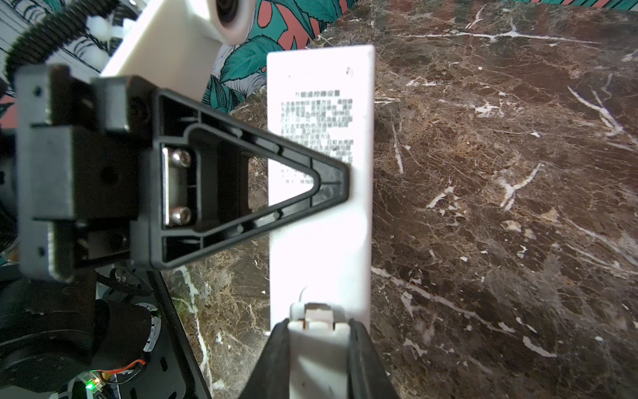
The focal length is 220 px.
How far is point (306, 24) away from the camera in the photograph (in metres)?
0.55

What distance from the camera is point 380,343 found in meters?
0.21

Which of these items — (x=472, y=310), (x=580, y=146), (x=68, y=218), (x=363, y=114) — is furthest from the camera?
(x=580, y=146)

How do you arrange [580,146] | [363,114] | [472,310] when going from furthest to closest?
[580,146] > [472,310] > [363,114]

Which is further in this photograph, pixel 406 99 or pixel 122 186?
pixel 406 99

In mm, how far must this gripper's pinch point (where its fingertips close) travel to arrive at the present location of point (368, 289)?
29

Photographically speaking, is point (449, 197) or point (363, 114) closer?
point (363, 114)

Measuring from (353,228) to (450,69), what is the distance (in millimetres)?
387

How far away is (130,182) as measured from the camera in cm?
8.4

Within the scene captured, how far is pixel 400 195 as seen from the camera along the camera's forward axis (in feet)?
0.92

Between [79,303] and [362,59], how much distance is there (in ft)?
0.92

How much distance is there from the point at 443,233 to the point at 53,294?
36.0 centimetres

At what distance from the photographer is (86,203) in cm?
7.1

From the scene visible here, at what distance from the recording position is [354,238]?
9.8 cm

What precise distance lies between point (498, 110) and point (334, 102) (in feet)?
1.04

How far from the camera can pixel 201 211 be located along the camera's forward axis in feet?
0.31

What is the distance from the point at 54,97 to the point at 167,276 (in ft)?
1.02

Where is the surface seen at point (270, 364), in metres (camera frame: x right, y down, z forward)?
(-0.014, 0.044, 0.067)

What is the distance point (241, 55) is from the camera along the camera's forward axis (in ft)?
1.61

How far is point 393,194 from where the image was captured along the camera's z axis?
0.28 meters

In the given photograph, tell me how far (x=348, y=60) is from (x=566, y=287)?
26.0 centimetres

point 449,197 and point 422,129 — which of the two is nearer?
point 449,197

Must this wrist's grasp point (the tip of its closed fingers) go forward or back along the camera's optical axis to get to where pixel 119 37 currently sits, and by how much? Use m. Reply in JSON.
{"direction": "forward", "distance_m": 0.018}

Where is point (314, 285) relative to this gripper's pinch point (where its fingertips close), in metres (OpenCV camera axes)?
(0.000, -0.017, 0.007)

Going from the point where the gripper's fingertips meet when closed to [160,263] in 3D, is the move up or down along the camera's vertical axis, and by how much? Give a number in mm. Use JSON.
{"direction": "up", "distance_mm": 30}

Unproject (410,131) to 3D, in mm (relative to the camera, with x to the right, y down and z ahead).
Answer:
(135, -100, 320)

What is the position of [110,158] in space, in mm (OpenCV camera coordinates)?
(-71, -16, 77)
